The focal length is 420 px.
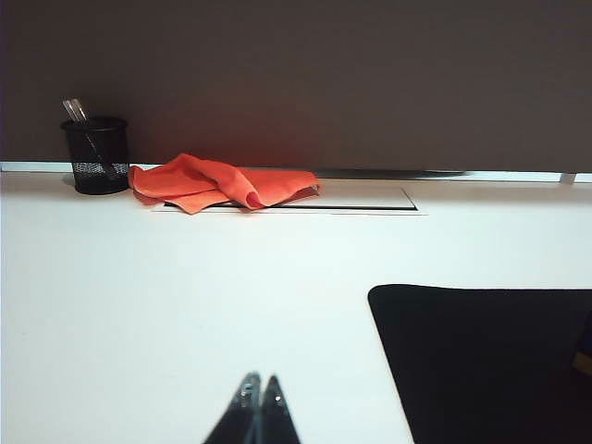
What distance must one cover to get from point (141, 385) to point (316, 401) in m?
0.130

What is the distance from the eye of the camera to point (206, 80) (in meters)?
0.650

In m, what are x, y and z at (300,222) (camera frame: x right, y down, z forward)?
(-0.005, -0.001, 0.575)

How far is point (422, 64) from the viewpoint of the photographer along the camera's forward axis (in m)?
0.652

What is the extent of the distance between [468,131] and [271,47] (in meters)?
0.350

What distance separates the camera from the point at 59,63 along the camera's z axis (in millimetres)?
631

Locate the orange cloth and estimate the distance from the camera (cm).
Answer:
(223,181), 63.4 cm

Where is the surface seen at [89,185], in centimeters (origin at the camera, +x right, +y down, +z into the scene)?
(-32.3, -5.7, 63.4)

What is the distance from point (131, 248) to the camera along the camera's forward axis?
493 millimetres

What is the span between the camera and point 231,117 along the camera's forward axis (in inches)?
26.72

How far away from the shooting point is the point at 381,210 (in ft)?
2.042

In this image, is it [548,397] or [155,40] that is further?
[155,40]

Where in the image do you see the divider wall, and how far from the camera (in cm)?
(370,83), 66.2 cm

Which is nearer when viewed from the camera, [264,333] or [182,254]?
[264,333]

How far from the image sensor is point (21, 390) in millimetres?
301

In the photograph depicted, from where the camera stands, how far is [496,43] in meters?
0.643

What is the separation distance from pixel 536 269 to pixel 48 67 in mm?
725

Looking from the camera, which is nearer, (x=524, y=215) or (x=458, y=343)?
(x=458, y=343)

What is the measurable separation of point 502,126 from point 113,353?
66.2cm
